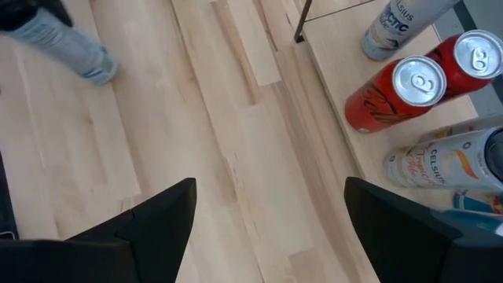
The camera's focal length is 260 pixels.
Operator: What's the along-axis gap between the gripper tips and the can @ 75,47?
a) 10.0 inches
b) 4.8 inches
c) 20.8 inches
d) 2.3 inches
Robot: a
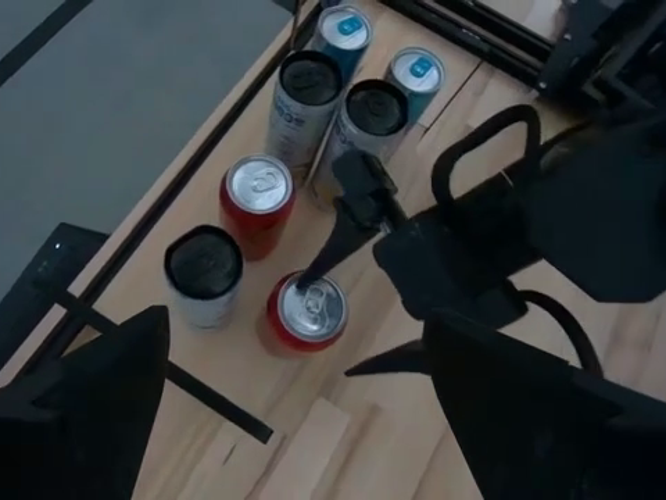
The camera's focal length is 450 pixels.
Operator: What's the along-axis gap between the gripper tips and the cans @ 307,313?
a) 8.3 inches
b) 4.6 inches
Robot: a
